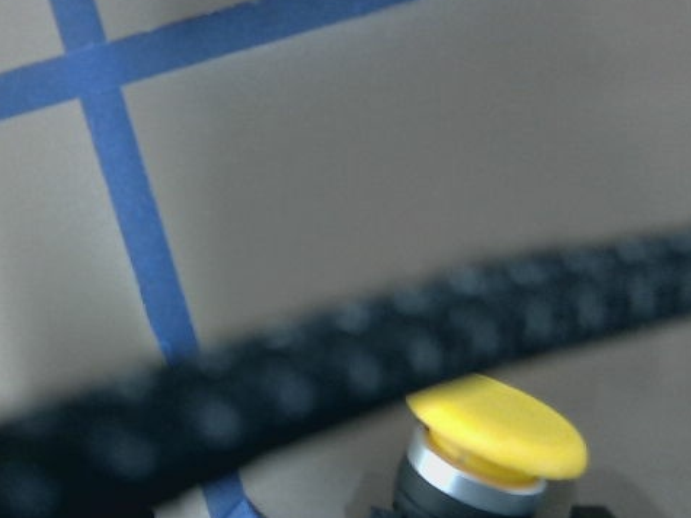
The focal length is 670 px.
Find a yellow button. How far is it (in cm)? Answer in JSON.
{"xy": [496, 432], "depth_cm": 13.4}
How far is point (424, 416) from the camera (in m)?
0.14
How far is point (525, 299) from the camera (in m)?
0.16
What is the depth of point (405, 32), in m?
0.15
